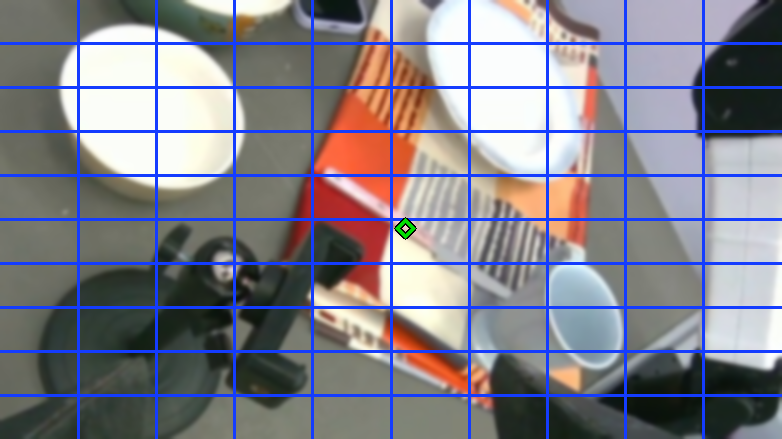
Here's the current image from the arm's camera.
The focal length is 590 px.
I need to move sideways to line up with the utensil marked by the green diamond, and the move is 0.075 m to the right.
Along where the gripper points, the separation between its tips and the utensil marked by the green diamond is 0.294 m.
